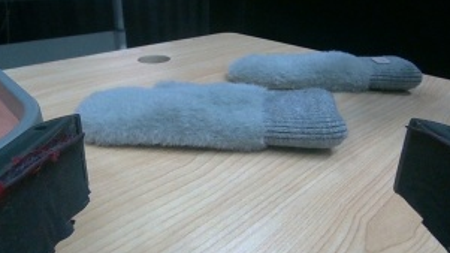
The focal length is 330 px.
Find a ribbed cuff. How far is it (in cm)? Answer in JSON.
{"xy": [304, 117], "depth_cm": 24.4}
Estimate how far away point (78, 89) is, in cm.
38.1
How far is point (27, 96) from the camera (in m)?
0.118
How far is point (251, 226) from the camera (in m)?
0.185
